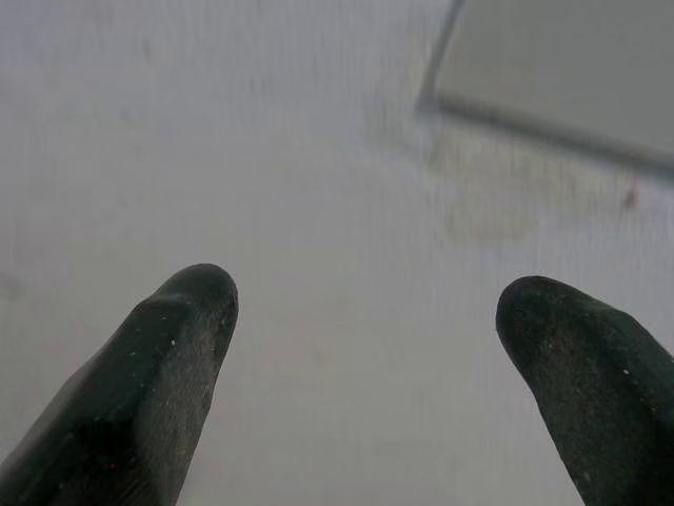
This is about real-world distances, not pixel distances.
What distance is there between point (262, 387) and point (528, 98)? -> Just about 20 cm.
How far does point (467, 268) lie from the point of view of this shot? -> About 19 cm from the camera.
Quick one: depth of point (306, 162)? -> It's 18 cm away.
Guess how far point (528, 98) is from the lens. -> Roughly 15 cm.
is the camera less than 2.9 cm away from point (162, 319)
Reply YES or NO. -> NO
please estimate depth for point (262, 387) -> Point (262, 387) sits about 25 cm away.
